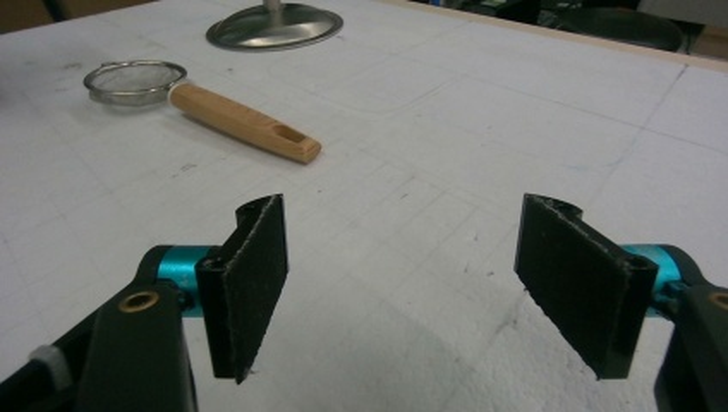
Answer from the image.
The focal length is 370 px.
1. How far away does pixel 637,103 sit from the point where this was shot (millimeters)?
Looks like 250 mm.
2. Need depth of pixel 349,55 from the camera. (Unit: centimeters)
It's about 33.9 cm away.
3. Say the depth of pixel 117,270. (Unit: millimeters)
The camera is 161 mm from pixel 117,270.
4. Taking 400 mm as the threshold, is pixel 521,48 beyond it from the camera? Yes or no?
no
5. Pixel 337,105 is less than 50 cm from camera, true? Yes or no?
yes
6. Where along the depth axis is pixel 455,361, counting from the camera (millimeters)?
It's roughly 125 mm from the lens.
